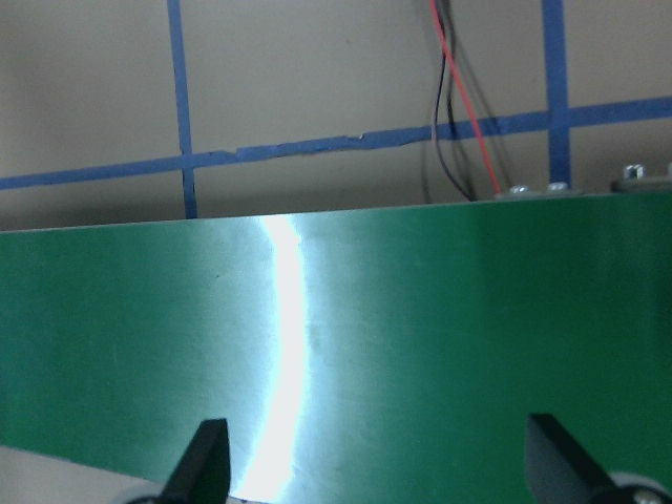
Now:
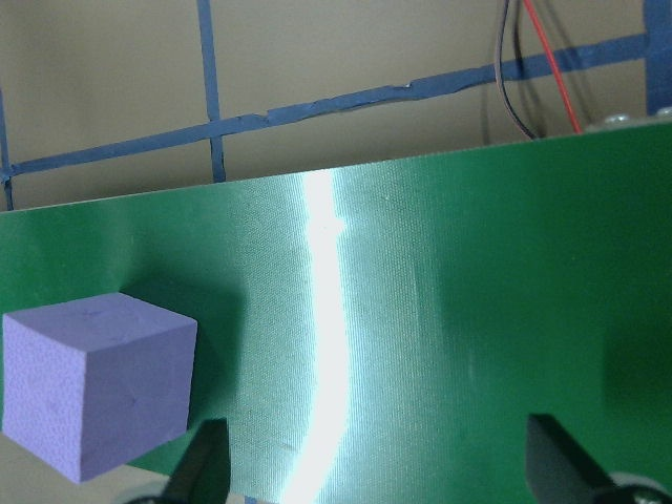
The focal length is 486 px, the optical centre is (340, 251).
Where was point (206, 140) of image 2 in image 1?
[178, 170]
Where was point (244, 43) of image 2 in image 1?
[216, 87]
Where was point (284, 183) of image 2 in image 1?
[252, 222]
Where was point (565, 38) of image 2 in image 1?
[487, 109]
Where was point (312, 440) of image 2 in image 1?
[272, 442]
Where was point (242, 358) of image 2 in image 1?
[211, 371]
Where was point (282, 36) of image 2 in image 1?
[252, 84]
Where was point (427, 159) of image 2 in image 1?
[372, 210]
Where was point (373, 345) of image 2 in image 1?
[325, 362]
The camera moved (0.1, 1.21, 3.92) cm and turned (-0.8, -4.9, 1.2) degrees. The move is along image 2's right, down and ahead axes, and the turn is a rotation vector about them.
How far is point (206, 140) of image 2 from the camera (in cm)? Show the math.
In image 1: (178, 170)
Lens distortion: small
With the camera's turn undone = (178, 170) rotated by (0.8, 4.9, -1.2) degrees = (221, 168)
Shift in y = 168 − 140 = 28 px
Pixels from centre = 168 − 251 = -83 px
Depth = (focal length × move down − pixels from centre × move ahead) ÷ shift = (486 × 1.21 − (-83) × 3.92) ÷ 28 = (588.06 − (-325.36)) ÷ 28 = 913.42 ÷ 28 = 32.6 cm
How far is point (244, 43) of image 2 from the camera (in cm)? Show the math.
In image 1: (216, 87)
Lens distortion: small
With the camera's turn undone = (216, 87) rotated by (0.8, 4.9, -1.2) degrees = (256, 85)
Shift in y = 85 − 43 = 42 px
Pixels from centre = 85 − 251 = -166 px
Depth = (focal length × move down − pixels from centre × move ahead) ÷ shift = (486 × 1.21 − (-166) × 3.92) ÷ 42 = (588.06 − (-650.72)) ÷ 42 = 1238.78 ÷ 42 = 29.5 cm
